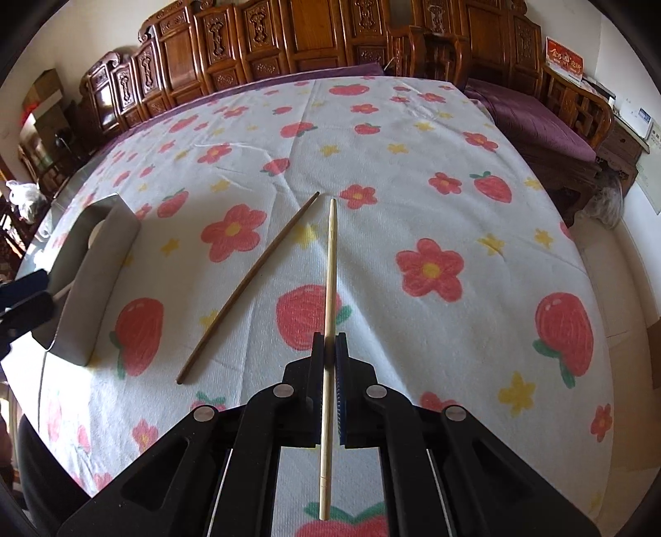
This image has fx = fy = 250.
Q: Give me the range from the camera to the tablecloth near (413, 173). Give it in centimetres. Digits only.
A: 24.3
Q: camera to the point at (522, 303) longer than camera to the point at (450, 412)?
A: Yes
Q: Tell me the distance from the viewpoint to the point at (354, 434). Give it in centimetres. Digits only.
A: 6.6
